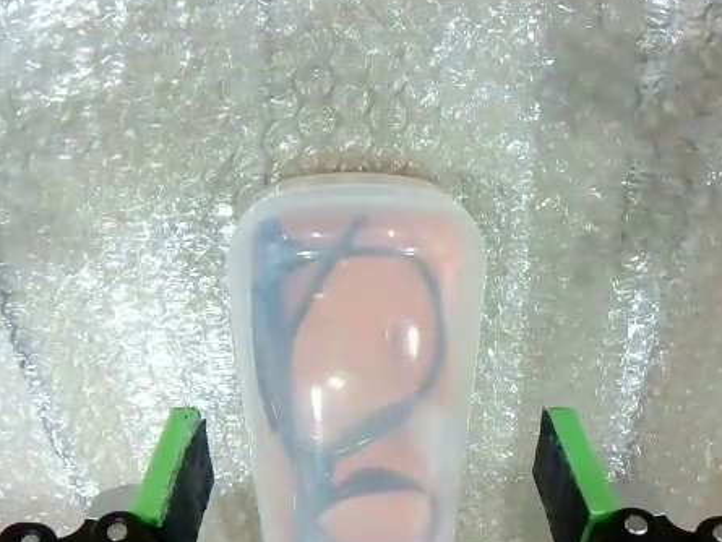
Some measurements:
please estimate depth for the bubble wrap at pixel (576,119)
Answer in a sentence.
The z-distance from the camera to the bubble wrap at pixel (576,119) is 0.140 m.

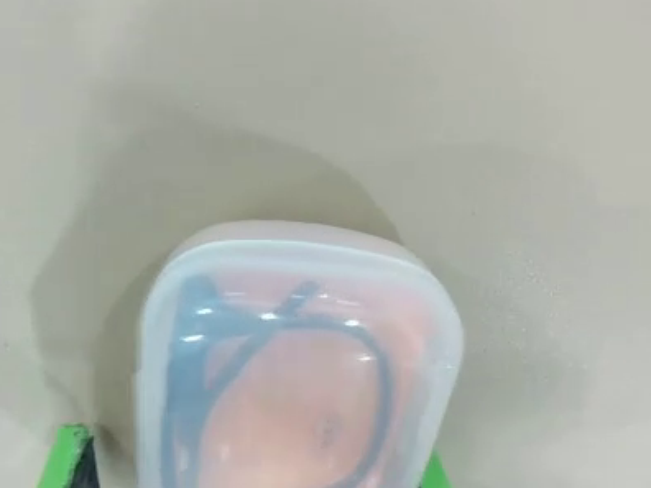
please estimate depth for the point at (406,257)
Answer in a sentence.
The z-distance from the camera to the point at (406,257) is 0.118 m.

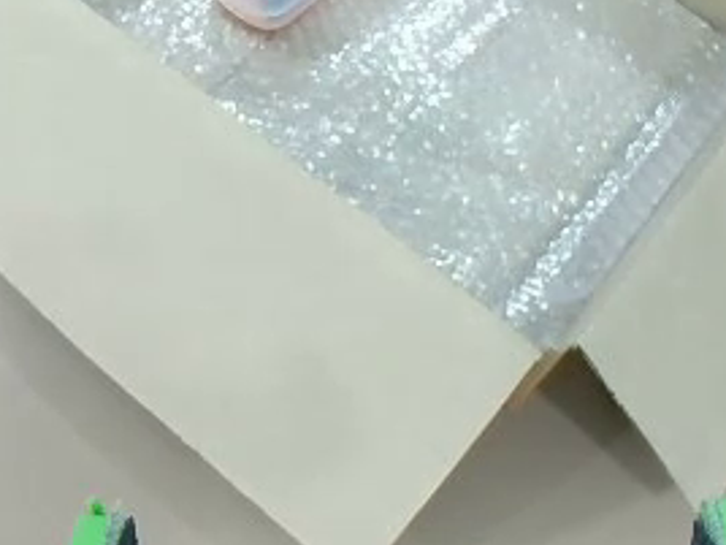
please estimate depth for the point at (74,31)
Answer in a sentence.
The z-distance from the camera to the point at (74,31) is 0.416 m.

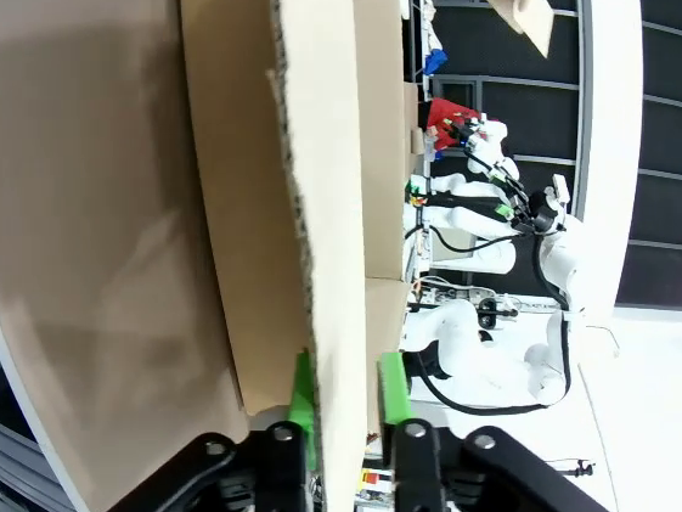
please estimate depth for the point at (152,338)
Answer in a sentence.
The z-distance from the camera to the point at (152,338) is 0.212 m.

